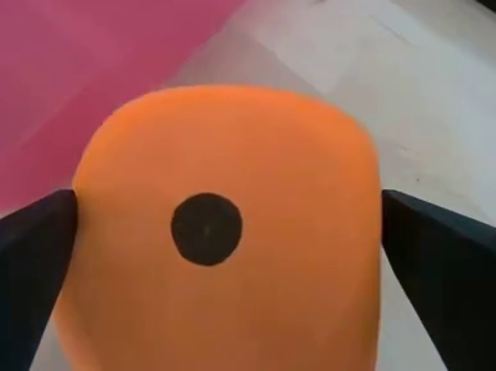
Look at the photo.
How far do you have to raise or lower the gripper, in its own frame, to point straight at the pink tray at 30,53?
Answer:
up: 2.5 cm
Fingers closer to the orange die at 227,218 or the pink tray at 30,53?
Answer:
orange die
